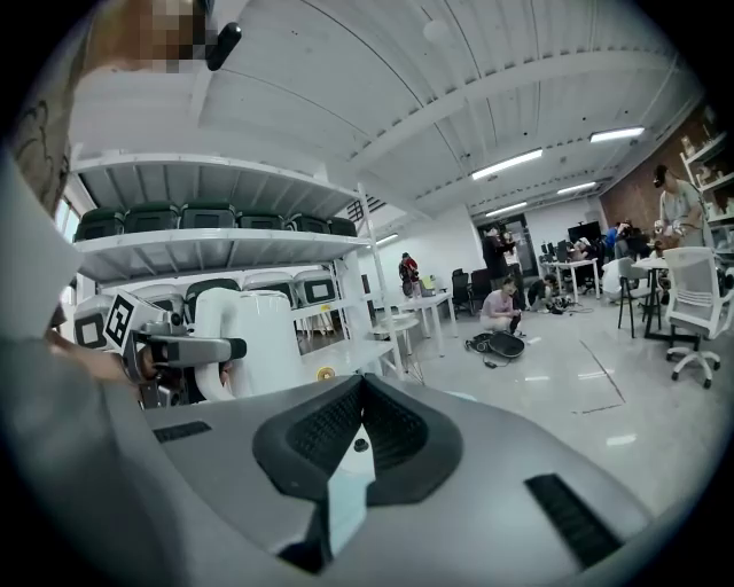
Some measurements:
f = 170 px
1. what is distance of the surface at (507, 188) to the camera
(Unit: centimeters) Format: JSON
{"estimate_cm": 345.6}
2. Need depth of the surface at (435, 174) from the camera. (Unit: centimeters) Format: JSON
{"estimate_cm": 285.2}
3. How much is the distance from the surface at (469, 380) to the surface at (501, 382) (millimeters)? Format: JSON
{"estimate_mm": 307}
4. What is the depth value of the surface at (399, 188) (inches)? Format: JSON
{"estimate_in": 127.0}
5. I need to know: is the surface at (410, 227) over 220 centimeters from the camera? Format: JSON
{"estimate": true}
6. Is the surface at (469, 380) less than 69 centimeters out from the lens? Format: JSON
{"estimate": false}
